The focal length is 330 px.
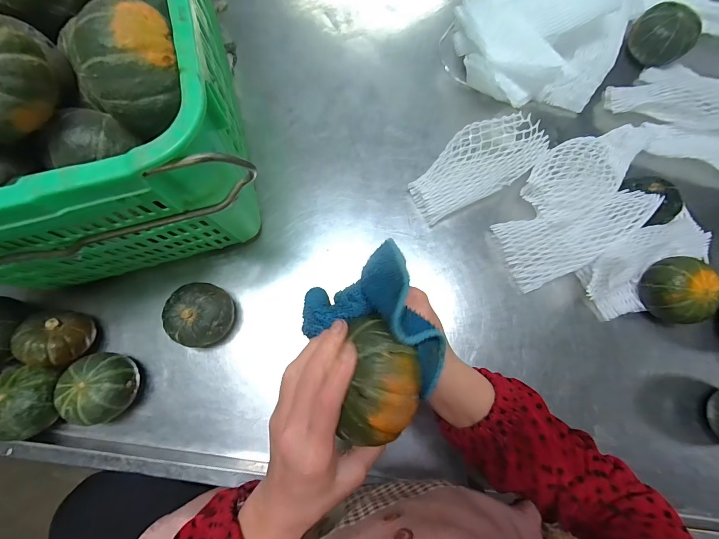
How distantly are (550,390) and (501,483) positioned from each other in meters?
0.26

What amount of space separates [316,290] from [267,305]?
206 millimetres

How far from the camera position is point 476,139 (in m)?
0.53

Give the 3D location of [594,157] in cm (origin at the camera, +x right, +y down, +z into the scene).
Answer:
(37.1, -17.8, 52.1)

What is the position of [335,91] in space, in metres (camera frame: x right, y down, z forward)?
(-0.047, -0.341, 0.630)

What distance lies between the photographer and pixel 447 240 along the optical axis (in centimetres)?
55.2

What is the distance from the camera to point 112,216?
34.8cm

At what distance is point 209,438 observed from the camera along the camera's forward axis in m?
0.49

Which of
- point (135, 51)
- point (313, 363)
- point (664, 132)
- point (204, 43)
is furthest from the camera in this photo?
point (664, 132)

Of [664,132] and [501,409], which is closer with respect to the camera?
[501,409]

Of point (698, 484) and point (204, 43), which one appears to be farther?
point (698, 484)

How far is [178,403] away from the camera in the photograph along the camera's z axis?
0.50 metres

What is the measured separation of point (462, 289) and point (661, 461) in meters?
0.38

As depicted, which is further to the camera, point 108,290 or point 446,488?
point 108,290

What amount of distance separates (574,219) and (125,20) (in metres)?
0.59

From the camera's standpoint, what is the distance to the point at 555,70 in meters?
0.48

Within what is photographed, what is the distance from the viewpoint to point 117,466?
44.0 cm

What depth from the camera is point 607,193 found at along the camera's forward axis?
1.672 feet

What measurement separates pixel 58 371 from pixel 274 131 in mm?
501

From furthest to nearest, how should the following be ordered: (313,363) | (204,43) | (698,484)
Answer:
(698,484) > (204,43) > (313,363)

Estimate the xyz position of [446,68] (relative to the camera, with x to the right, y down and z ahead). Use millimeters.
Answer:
(170, -393, 643)

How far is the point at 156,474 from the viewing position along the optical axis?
17.26 inches

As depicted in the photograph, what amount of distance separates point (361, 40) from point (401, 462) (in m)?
0.77
